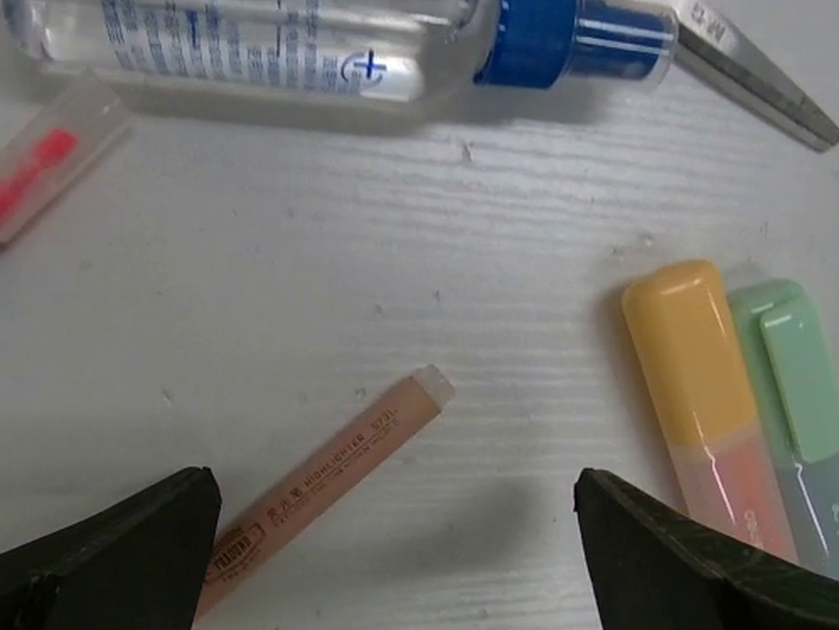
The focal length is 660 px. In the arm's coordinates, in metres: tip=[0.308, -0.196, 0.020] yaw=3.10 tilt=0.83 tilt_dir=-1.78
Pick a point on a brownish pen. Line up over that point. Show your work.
Brownish pen: pixel (413, 401)
Spot straight below the gripper: (388, 474)
Error right in the picture ≈ 0.006 m
Error up in the picture ≈ 0.017 m
Picture right, in the arm's axes = (cos(yaw), sin(yaw)) = (cos(3.10), sin(3.10)) = (-0.999, 0.042)
Picture up, in the arm's axes = (-sin(yaw), cos(yaw)) = (-0.042, -0.999)
Move = error right · picture right + error up · picture up = 0.006 · (-0.999, 0.042) + 0.017 · (-0.042, -0.999) = (-0.007, -0.017) m
New position = tip + move = (0.308, -0.196) + (-0.007, -0.017) = (0.301, -0.213) m
Length of the move = √((-0.007)² + (-0.017)²) = 0.018 m
Lined up before the move (within 0.02 m)? 0.018 < 0.02, so yes
